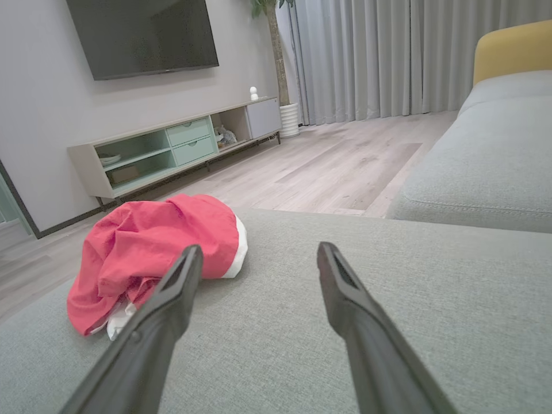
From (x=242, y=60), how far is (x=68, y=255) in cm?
257.1

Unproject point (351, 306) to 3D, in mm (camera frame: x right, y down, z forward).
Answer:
(19, 26, 73)

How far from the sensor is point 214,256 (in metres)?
0.304

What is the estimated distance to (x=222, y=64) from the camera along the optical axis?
2.893 metres

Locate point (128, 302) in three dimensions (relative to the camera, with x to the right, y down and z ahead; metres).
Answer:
(-0.164, 0.106, 0.297)

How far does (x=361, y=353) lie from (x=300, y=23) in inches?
166.42

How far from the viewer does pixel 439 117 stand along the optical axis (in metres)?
2.858

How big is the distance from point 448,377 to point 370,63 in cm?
374.2

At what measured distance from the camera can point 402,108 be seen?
3.370 m

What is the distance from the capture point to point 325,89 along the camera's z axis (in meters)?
3.760

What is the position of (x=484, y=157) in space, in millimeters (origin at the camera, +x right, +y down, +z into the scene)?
(428, -101, 613)

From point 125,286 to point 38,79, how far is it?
213.9 cm

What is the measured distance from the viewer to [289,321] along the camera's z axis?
0.251 m

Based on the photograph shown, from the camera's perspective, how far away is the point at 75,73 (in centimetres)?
186.6

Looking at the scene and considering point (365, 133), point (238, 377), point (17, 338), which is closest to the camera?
point (238, 377)

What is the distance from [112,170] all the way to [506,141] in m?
2.117

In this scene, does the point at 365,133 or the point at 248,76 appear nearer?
the point at 365,133

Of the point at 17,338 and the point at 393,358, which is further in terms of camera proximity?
the point at 17,338

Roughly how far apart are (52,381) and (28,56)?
220.5 cm

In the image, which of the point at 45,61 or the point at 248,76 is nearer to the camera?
the point at 45,61

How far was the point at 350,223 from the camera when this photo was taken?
1.390 ft

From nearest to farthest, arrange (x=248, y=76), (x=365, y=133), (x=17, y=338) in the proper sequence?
(x=17, y=338), (x=365, y=133), (x=248, y=76)

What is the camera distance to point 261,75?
3343mm
